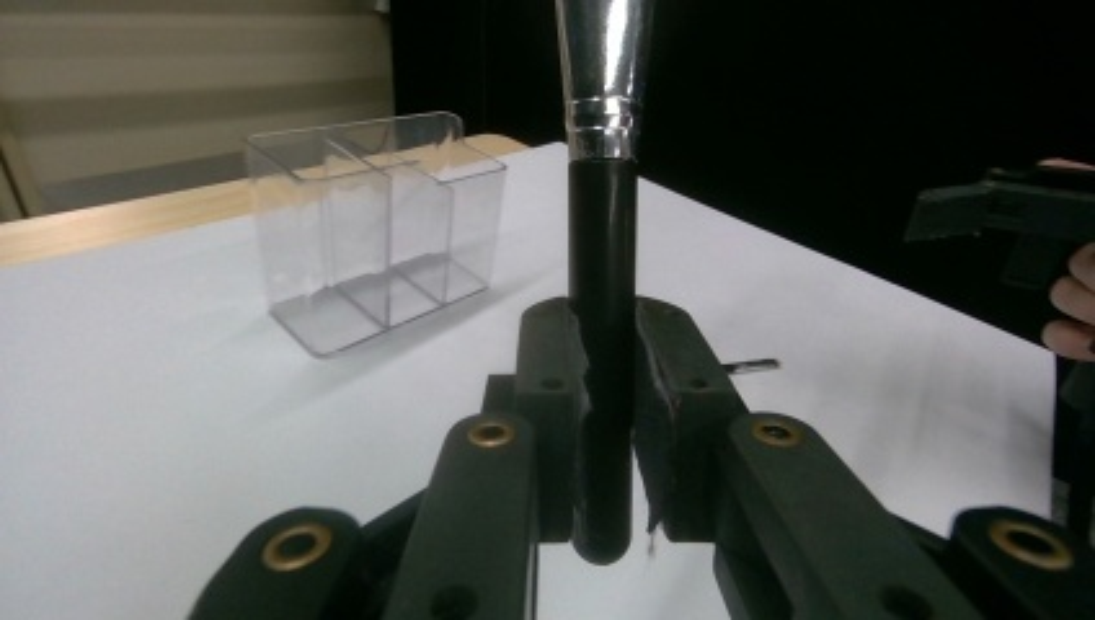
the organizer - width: 133 mm.
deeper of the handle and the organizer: The organizer.
